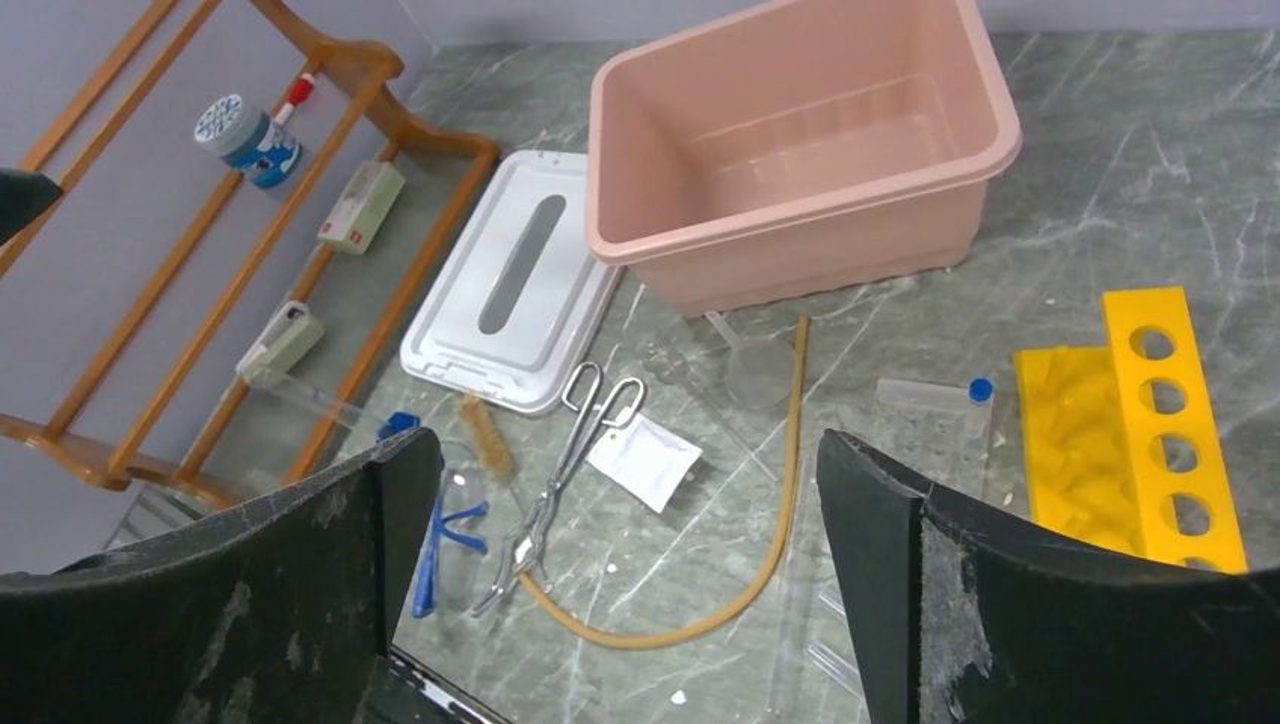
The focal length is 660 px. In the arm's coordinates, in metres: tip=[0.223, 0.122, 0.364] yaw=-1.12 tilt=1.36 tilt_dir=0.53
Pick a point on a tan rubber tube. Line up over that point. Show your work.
Tan rubber tube: at (660, 640)
Spot straight below the gripper: (833, 613)
Error right in the image ≈ -0.125 m
Error up in the image ≈ -0.014 m
Image right, in the arm's axes = (cos(yaw), sin(yaw)) = (cos(-1.12), sin(-1.12)) = (0.436, -0.900)
Image up, in the arm's axes = (-sin(yaw), cos(yaw)) = (0.900, 0.436)
Move = error right × image right + error up × image up = -0.125 × (0.436, -0.900) + (-0.014) × (0.900, 0.436) = (-0.067, 0.106) m
Target = tip + move = (0.223, 0.122) + (-0.067, 0.106) = (0.156, 0.228) m
Distance to move = √((-0.067)² + 0.106²) = 0.125 m
Lined up already (within 0.02 m)? 0.125 ≥ 0.02, so no
